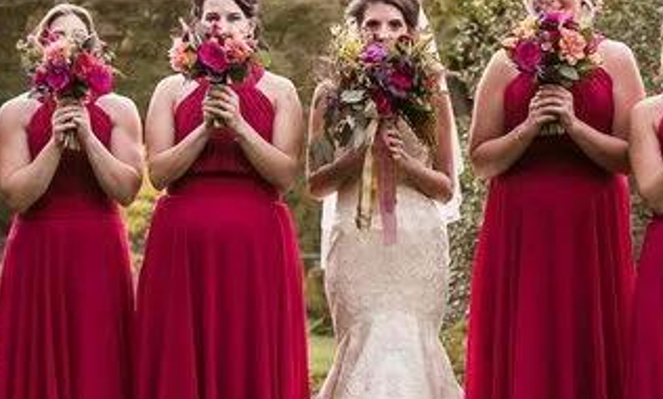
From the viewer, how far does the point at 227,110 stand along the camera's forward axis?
10.3 meters

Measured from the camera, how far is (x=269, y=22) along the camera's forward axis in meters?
30.1

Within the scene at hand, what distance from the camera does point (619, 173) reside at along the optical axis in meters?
10.5

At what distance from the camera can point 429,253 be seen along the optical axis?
1082cm

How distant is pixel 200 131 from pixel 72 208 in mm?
730

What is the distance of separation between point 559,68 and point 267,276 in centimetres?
163

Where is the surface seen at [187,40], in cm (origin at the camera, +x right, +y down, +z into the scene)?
(-64, -71, 1030)

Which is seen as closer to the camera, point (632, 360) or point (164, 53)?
point (632, 360)

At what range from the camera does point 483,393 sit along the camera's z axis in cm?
1052

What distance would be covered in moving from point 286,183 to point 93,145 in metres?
0.89

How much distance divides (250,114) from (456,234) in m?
10.1

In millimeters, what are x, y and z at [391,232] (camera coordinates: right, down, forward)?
(279, 152, 10789)

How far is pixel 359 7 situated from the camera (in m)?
10.6

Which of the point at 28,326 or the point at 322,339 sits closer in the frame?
the point at 28,326

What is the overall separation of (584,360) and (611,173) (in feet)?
2.82

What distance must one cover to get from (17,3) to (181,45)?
20.4 metres

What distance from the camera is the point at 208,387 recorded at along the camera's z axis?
1037cm

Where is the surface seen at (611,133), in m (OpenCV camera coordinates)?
(1.29, -0.30, 10.57)

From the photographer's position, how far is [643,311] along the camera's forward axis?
10.1 metres

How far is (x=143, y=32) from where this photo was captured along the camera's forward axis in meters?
30.2

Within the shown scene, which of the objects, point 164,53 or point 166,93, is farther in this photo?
point 164,53
